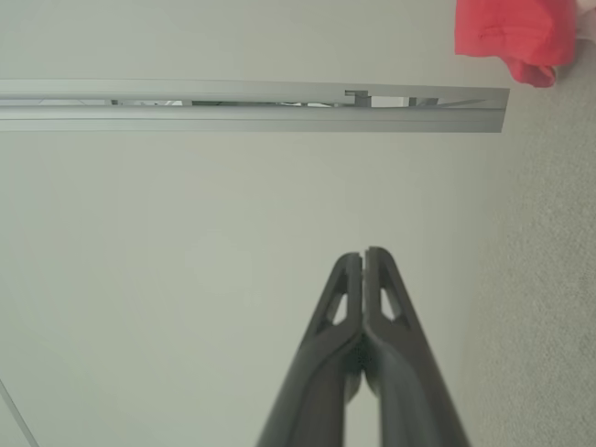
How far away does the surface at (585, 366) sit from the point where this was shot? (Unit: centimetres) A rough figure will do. 24 cm or so.
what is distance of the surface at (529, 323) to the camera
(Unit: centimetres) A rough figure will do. I'd say 32 cm.
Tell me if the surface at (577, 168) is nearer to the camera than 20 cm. No
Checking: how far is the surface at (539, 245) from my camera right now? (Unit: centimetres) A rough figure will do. It's about 30 cm away.
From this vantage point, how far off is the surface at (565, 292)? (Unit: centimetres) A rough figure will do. About 26 cm from the camera.
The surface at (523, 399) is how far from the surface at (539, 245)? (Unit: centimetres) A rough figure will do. That's roughly 12 cm.
